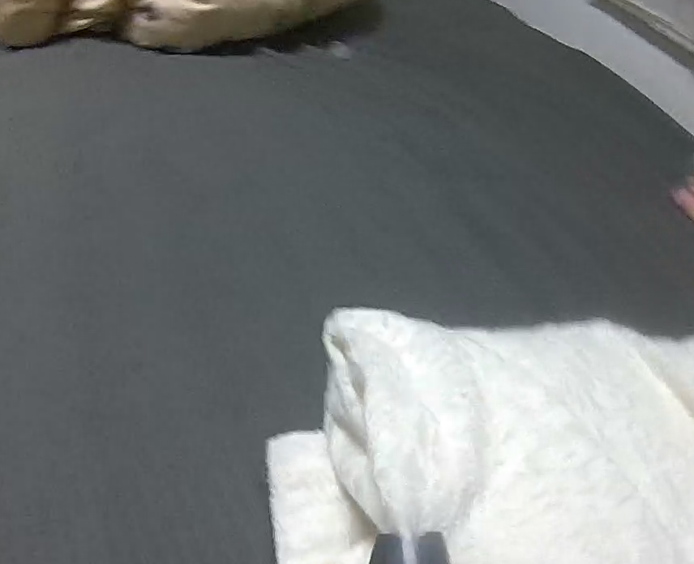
What depth does the camera see pixel (544, 175) at?
Answer:
Roughly 0.567 meters
Depth reading at pixel (679, 19)?
Answer:
Roughly 0.881 meters
Which one is closer to the lens, pixel (490, 156) or pixel (171, 424), in this image?
Answer:
Pixel (171, 424)
Find the difference in distance from the camera, pixel (591, 104) versus pixel (624, 552).
Answer:
Roughly 0.641 meters
What's the camera's distance to pixel (665, 436)?
Answer:
Roughly 0.201 meters
